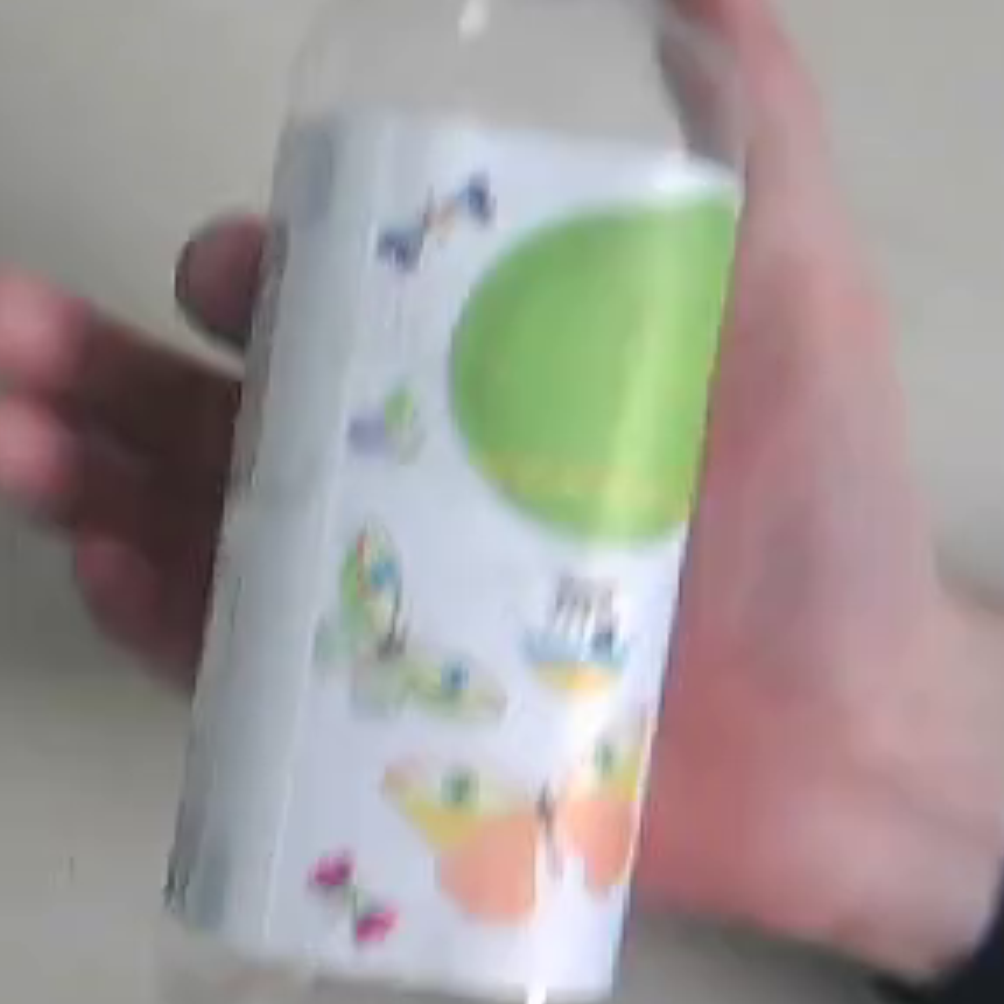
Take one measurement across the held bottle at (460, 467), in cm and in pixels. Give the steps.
Actual span ≈ 5.1 cm
Endpoints: (240, 434), (693, 503)
Span in pixels = √((693 - 240)² + (503 - 434)²) = 458 px
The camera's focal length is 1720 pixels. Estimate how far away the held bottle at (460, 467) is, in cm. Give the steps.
Distance = focal length · actual span / span in pixels = 1720 · 5.1 / 458 = 19.2 cm
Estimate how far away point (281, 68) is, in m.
0.372
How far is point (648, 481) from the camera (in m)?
0.187
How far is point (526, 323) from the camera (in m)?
0.182
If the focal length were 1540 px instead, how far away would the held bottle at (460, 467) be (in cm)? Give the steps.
Distance = focal length · actual span / span in pixels = 1540 · 5.1 / 458 = 17.1 cm
